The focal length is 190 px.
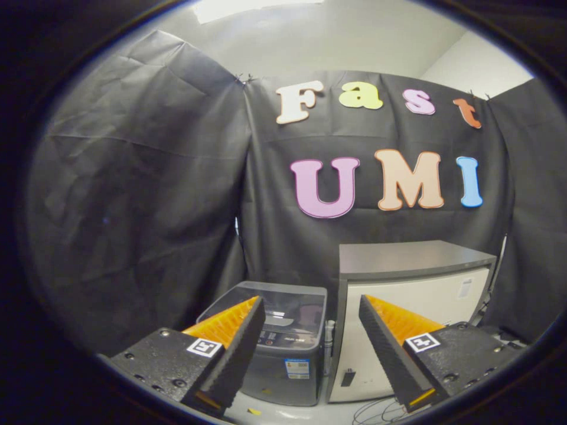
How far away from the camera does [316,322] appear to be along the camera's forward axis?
49.1 centimetres

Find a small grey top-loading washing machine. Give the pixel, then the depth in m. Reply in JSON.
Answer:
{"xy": [286, 354], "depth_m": 0.321}

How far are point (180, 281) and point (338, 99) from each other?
3.476 ft

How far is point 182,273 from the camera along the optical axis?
1.691 ft

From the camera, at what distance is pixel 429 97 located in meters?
0.64

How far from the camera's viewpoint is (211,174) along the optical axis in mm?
652

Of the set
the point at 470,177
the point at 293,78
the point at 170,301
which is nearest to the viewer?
the point at 170,301

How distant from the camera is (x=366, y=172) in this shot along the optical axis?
2.305 feet

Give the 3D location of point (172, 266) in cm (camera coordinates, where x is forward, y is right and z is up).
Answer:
(48.4, -33.6, -17.4)

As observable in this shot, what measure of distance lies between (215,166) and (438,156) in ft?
3.01

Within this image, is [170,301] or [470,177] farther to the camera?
[470,177]

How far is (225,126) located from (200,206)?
41.2 centimetres

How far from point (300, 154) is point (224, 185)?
0.34 m

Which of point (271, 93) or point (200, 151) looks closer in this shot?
point (200, 151)

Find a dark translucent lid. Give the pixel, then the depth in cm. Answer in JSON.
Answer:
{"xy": [286, 307], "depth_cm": 54.6}

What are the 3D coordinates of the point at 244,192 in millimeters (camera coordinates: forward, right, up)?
(796, -163, 97)

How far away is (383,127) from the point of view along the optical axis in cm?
68.8

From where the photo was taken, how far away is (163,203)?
478mm

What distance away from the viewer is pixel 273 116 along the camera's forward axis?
2.726ft
